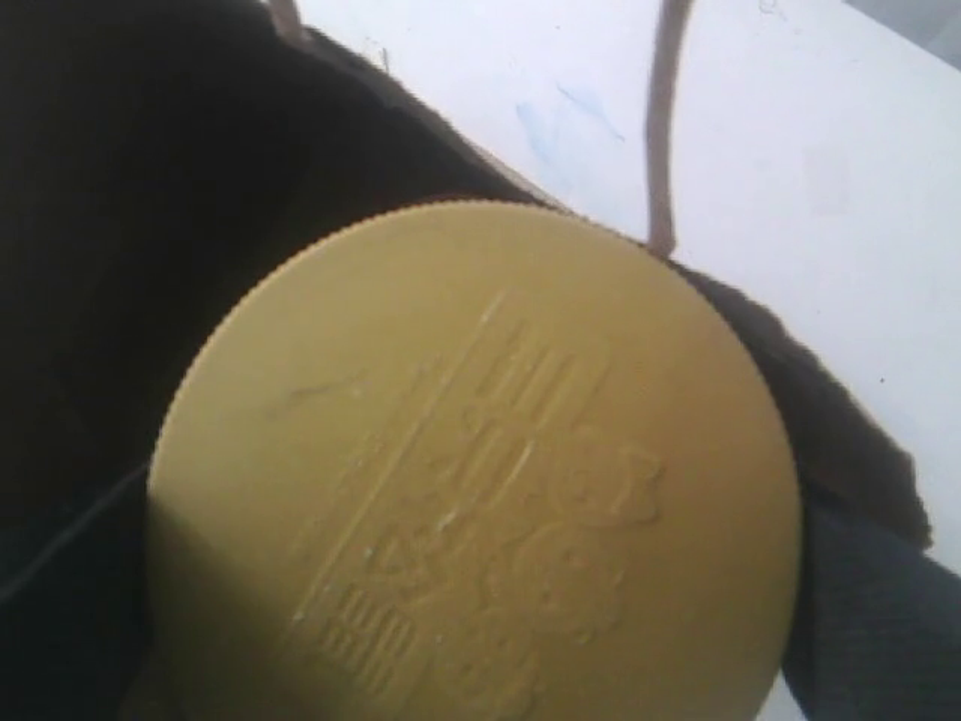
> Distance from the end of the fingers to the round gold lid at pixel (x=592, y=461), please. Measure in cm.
approx. 4.8 cm
